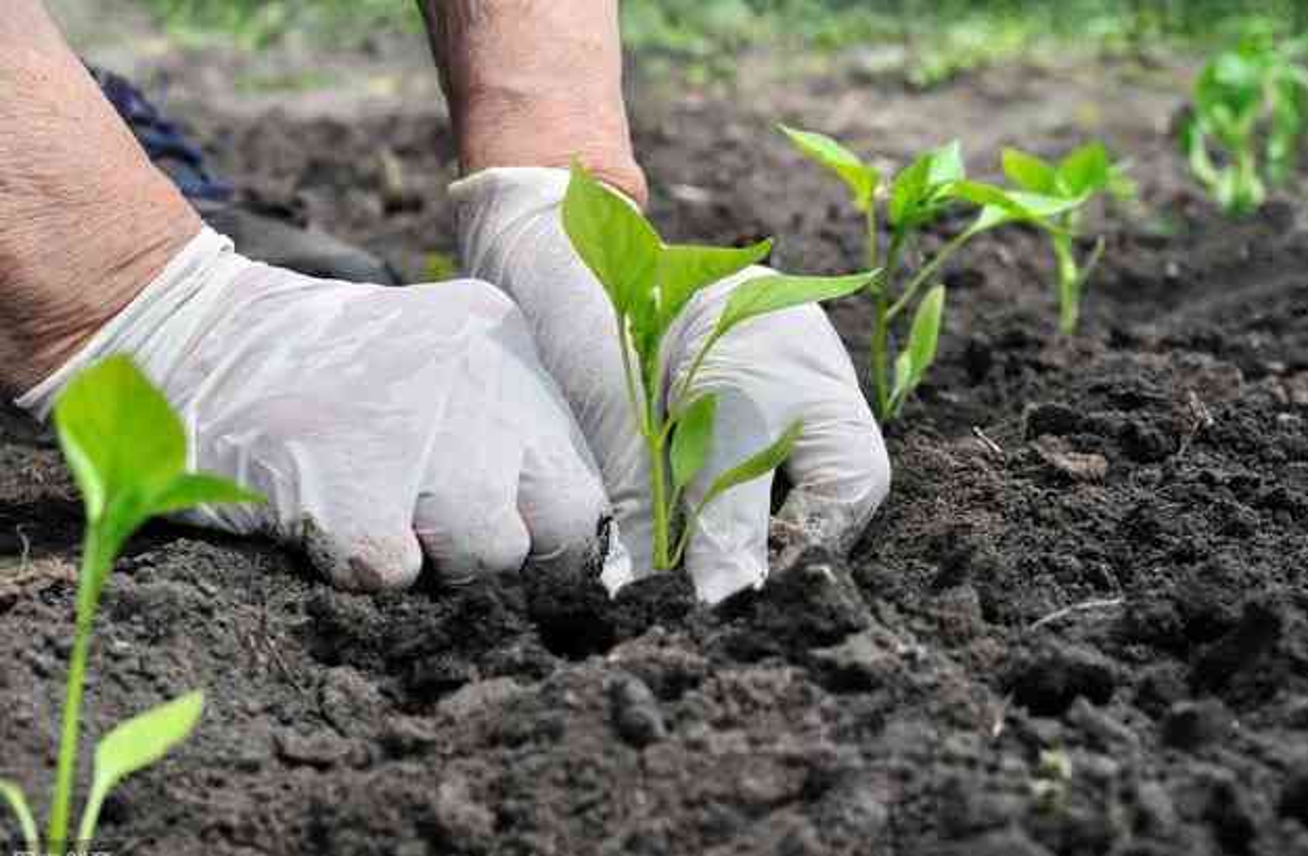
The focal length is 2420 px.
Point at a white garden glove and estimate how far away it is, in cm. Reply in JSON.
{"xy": [363, 419], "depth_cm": 69.7}
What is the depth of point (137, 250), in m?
0.741
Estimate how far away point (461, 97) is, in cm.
86.0
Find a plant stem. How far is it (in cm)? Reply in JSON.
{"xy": [884, 329], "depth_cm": 82.3}
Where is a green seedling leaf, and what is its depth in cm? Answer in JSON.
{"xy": [118, 436], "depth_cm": 50.9}
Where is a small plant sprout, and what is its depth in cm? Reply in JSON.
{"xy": [651, 317], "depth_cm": 65.2}
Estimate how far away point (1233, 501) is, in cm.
71.8
